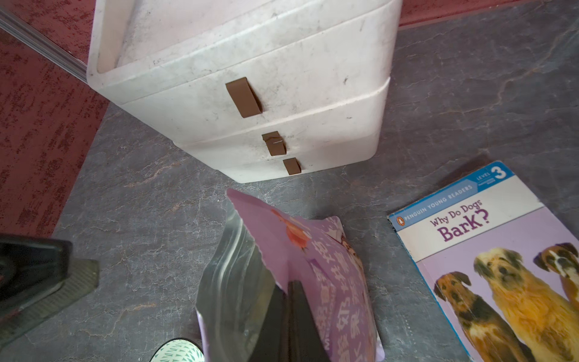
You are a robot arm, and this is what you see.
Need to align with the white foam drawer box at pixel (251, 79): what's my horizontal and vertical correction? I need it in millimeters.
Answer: About 32 mm to the left and 80 mm up.
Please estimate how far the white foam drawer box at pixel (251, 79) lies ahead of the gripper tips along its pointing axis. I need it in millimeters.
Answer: Roughly 129 mm ahead of the tips.
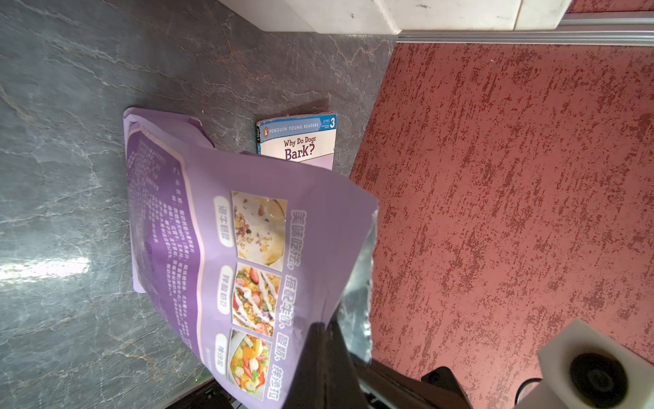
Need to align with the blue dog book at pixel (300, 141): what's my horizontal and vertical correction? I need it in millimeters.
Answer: About 35 mm to the left and 9 mm up.
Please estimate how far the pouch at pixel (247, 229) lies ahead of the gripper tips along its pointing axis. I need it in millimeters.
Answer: Roughly 32 mm ahead of the tips.
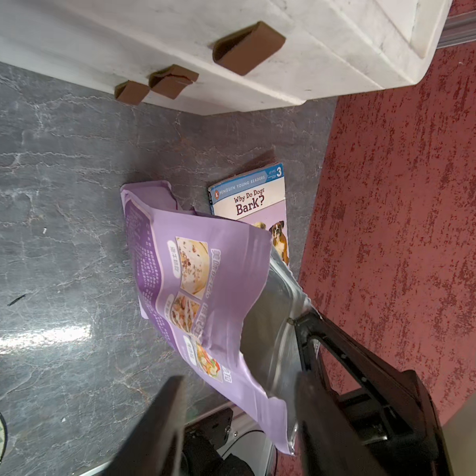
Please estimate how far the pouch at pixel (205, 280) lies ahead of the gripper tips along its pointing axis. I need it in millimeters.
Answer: Roughly 90 mm ahead of the tips.
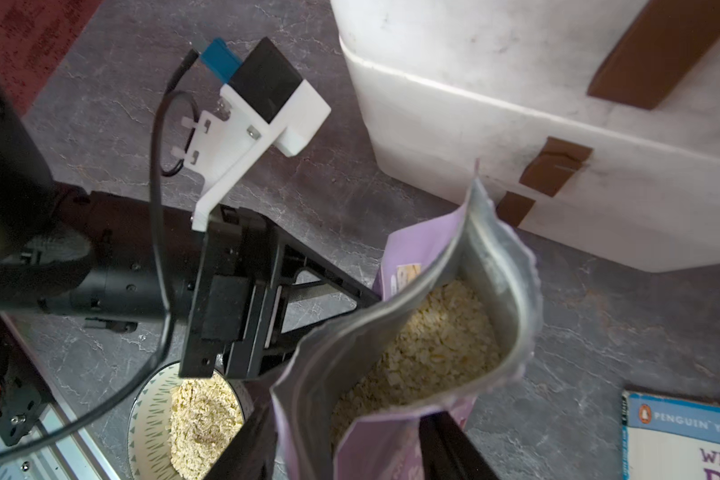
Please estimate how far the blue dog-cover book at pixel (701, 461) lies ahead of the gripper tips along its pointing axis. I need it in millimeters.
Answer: Roughly 68 mm ahead of the tips.
